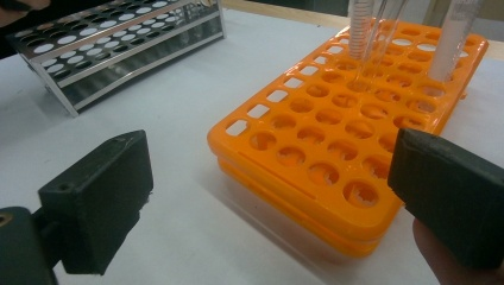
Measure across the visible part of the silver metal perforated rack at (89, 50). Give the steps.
True size: about 24.1 cm
Opposite edges: (40, 76), (222, 17)
Size in pixels = sqrt((222 - 40)^2 + (76 - 17)^2) = 191 px
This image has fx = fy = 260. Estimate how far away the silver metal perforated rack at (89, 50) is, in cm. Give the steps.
Distance = focal length * true size / size in pixels = 260 * 24.1 / 191 = 32.8 cm
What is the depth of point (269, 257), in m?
0.164
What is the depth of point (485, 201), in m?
0.060
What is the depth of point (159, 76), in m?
0.341
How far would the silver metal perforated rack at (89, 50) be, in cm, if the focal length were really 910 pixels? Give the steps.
Distance = focal length * true size / size in pixels = 910 * 24.1 / 191 = 114.8 cm
